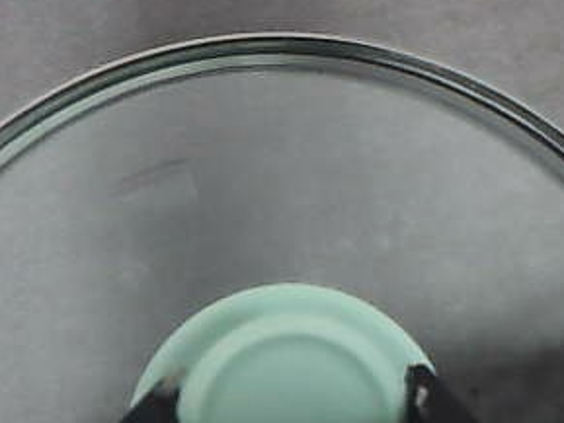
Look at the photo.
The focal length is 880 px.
Estimate how far from the lens the spot at pixel (49, 303) is. -> 39 cm
From the camera's viewpoint, is the lid at (6, 365) closer in than the spot at pixel (443, 59)? -> yes
Which of the spot at pixel (229, 406) or the spot at pixel (410, 225) is the shorter distance from the camera? -> the spot at pixel (229, 406)
Depth to the spot at pixel (516, 328), please. -> 40 cm
